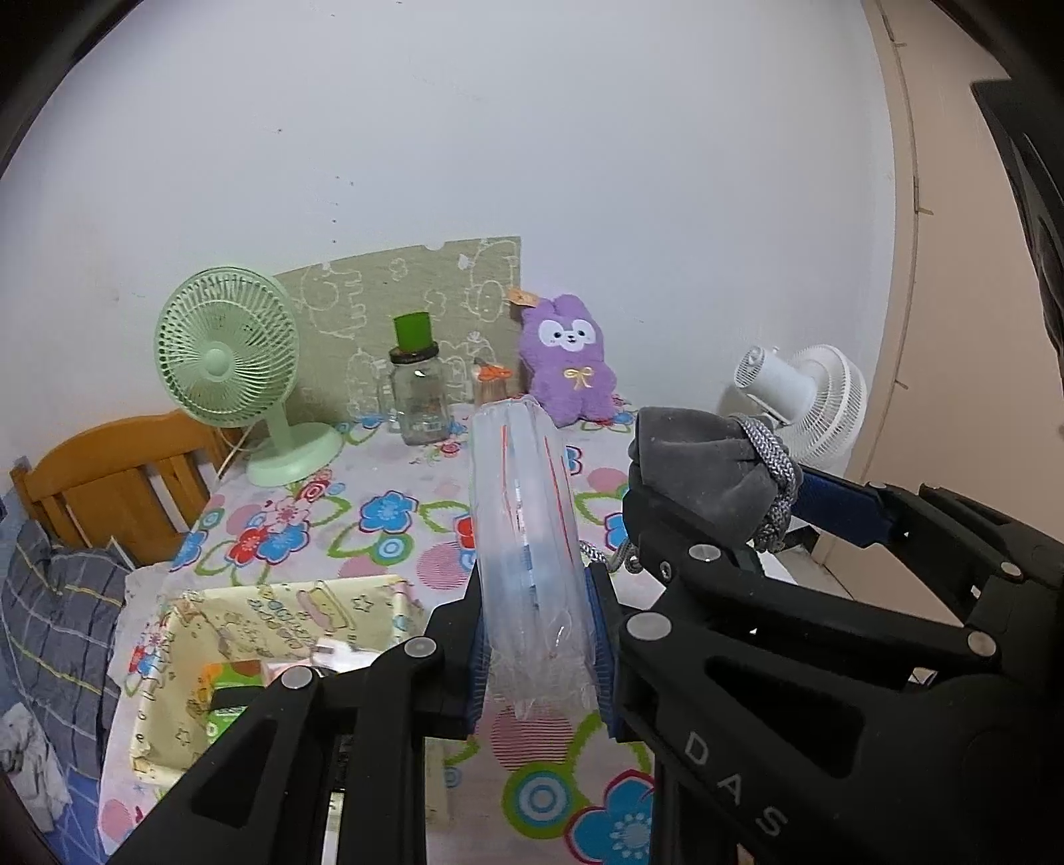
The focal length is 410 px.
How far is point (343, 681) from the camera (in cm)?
6.7
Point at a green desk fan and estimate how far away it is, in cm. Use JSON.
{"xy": [227, 341], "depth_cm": 36.2}
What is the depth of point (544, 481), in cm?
11.8
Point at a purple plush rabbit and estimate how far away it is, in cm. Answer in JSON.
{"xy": [574, 382], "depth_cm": 60.3}
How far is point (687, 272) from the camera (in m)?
0.696
